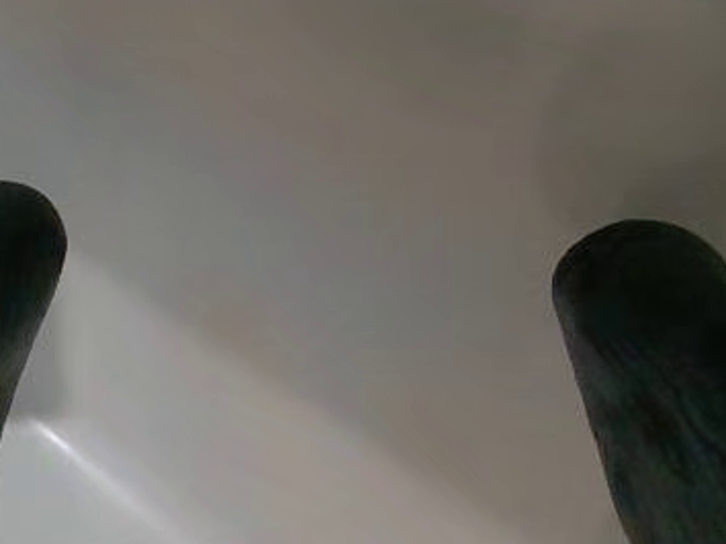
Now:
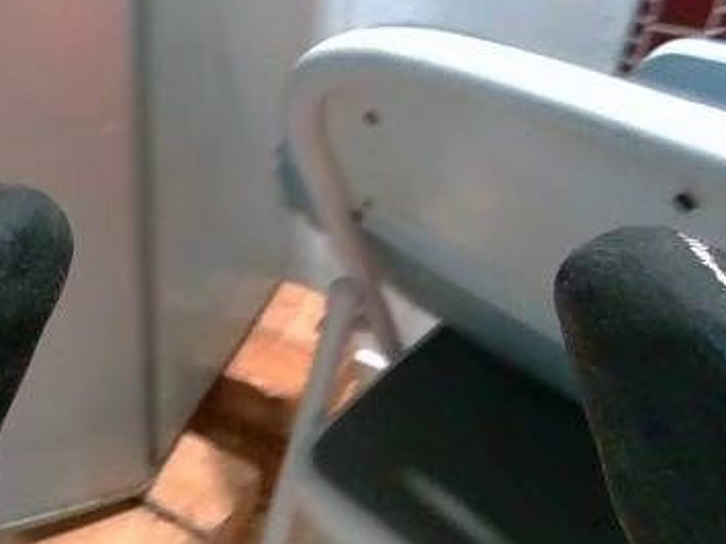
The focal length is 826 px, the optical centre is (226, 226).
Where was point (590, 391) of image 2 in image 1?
on the gripper
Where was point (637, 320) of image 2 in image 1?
on the gripper
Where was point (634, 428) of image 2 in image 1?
on the gripper
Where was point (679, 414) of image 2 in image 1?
on the gripper
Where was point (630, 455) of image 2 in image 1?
on the gripper
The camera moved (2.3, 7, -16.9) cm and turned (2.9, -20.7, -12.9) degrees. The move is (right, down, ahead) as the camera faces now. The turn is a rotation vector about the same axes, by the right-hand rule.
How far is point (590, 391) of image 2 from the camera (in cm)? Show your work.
In image 1: it moves with the camera, so can't triangulate
Depth ~ 9.5 cm
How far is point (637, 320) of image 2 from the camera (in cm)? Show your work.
In image 1: it moves with the camera, so can't triangulate
Depth ~ 8.4 cm
